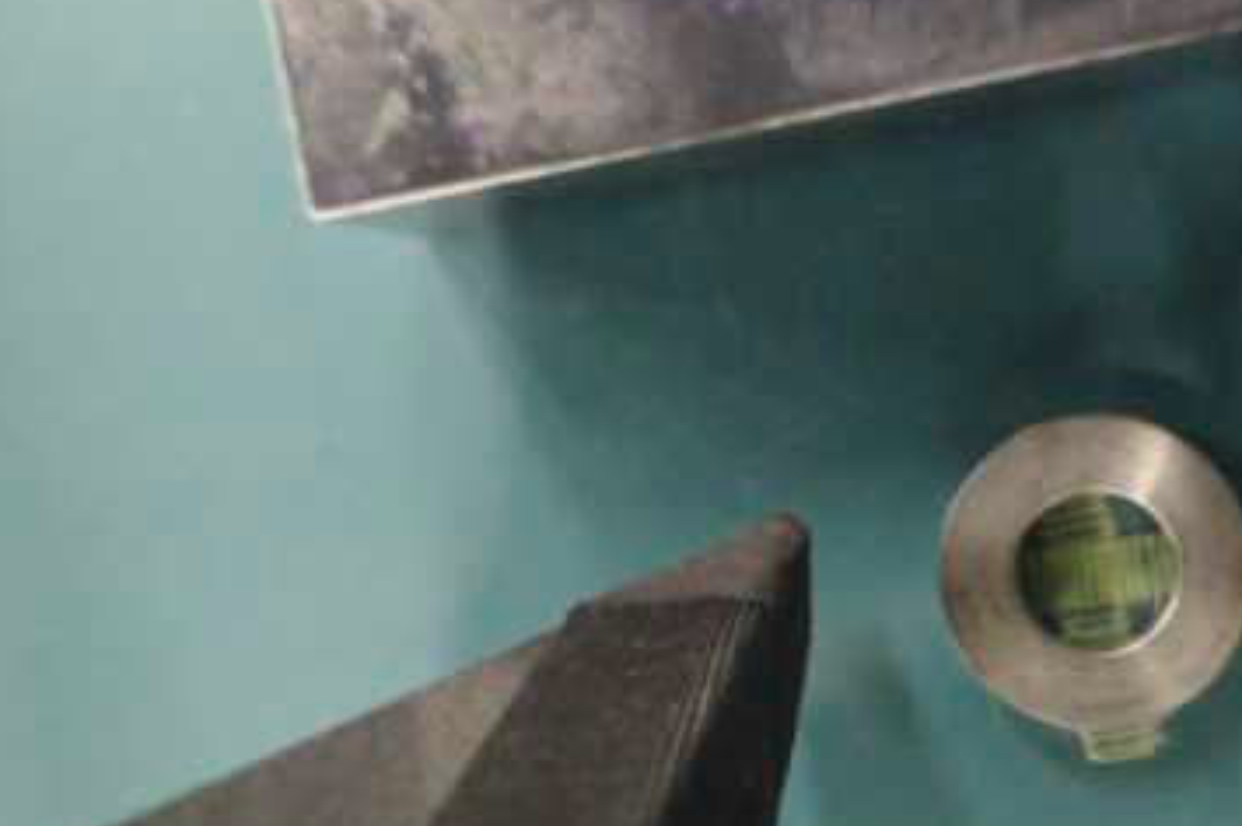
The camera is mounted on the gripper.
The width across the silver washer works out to 24 mm.
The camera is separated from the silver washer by 176 mm.
